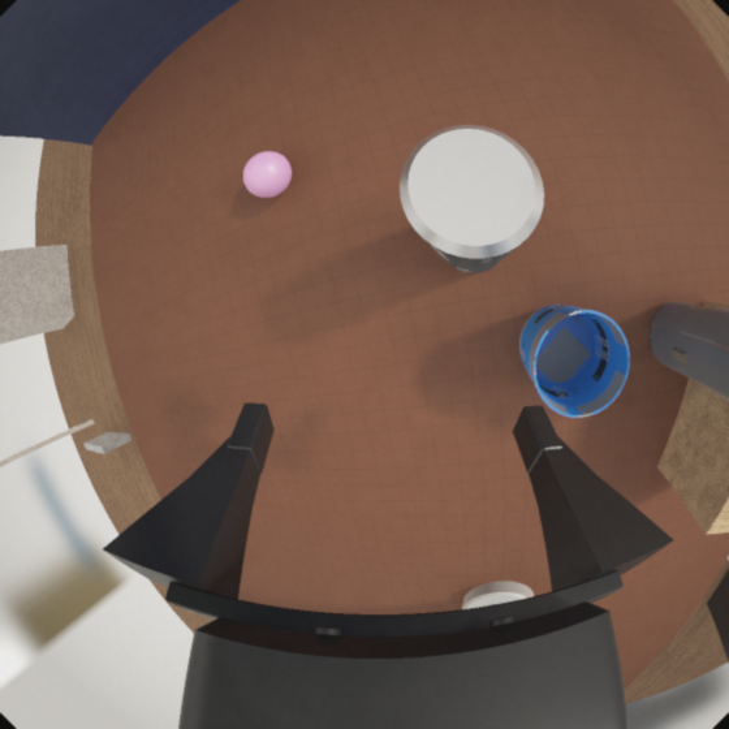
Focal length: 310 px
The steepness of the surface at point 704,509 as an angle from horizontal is 90°.
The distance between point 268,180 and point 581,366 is 11 inches.
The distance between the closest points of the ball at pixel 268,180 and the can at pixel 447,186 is 5 inches.
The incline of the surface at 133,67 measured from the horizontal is 90°.
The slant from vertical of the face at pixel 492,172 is 90°.
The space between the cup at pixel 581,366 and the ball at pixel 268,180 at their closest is 9 inches.
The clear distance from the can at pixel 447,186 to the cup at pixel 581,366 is 2 inches.
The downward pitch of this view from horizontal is 66°.
